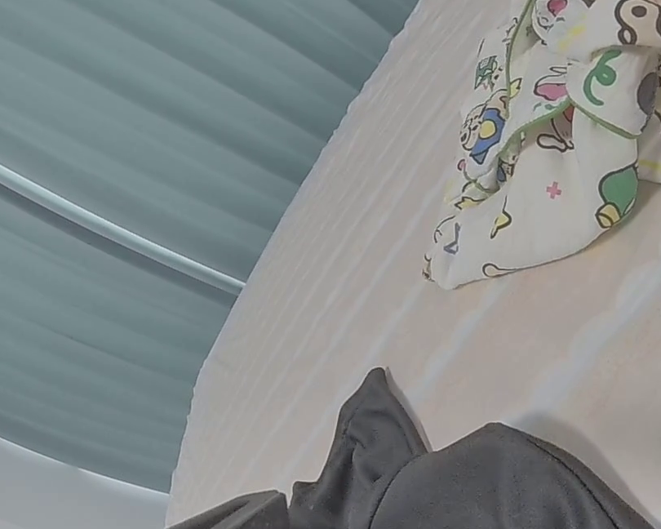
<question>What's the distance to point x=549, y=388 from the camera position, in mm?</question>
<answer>Looks like 162 mm.</answer>
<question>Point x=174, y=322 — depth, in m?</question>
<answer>About 1.802 m.</answer>
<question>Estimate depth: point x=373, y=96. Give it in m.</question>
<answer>The depth is 0.855 m.</answer>
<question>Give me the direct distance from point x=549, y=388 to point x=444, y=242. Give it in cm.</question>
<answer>Approximately 12.4 cm.</answer>
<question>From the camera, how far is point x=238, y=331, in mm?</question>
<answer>1072 mm from the camera.</answer>
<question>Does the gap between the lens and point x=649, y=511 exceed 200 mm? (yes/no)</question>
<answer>No</answer>
